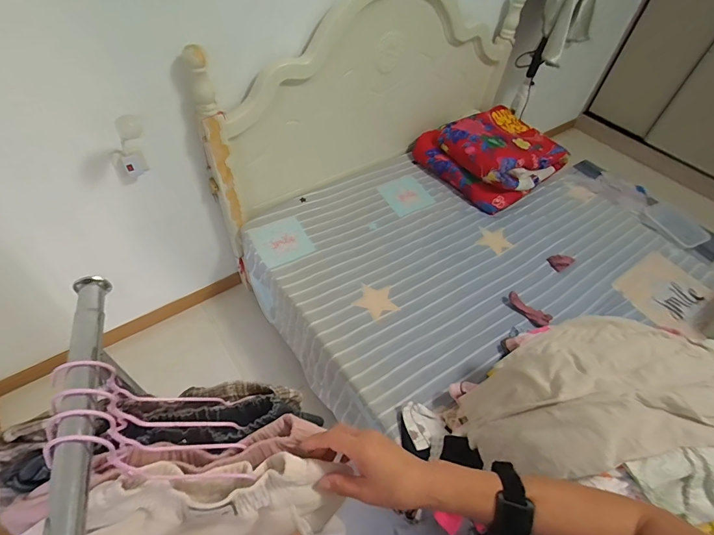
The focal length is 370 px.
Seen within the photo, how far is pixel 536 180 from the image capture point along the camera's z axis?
1739 mm

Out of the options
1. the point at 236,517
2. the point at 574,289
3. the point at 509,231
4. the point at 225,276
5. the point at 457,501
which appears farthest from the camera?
the point at 225,276

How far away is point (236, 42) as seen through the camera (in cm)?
123.0

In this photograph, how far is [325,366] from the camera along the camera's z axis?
47.33 inches

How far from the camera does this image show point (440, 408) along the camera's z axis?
1.074 m

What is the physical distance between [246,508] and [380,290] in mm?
950

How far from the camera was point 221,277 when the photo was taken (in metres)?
1.763

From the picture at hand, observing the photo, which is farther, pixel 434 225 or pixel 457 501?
pixel 434 225

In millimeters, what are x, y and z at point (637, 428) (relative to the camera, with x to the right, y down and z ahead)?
(500, 287, 669)

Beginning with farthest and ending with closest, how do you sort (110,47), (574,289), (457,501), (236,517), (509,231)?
(509,231)
(574,289)
(110,47)
(236,517)
(457,501)

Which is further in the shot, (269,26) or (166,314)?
(166,314)

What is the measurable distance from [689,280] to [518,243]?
2.305ft

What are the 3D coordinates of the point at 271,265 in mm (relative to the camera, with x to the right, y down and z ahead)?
(-310, -6, 1357)

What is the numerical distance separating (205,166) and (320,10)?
2.056 feet

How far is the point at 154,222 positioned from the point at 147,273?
0.722 feet

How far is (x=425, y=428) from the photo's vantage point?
39.66 inches

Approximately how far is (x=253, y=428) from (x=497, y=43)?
6.436ft

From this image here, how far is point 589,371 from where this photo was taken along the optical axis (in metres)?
0.755

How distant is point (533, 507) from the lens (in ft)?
1.218

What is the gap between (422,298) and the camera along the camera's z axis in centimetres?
142.3

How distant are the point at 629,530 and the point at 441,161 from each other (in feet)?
5.072

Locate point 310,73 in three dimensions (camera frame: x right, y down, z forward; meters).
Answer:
(-0.158, -0.665, 1.285)

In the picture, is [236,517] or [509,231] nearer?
[236,517]
